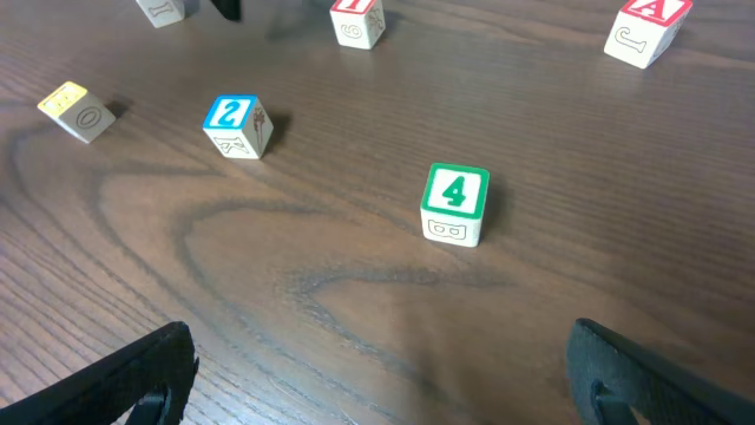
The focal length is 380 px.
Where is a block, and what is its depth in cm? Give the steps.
Pixel: (452, 210)
Endpoints: (446, 242), (460, 165)
Span in the image = sqrt((460 - 446)^2 + (242 - 165)^2) = 78 px
True span ≈ 4.1 cm
Depth = focal length * true span / span in the image = 380 * 4.1 / 78 = 20.0 cm
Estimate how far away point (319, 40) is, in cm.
31.6
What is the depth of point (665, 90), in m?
0.234
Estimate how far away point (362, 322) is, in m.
0.193
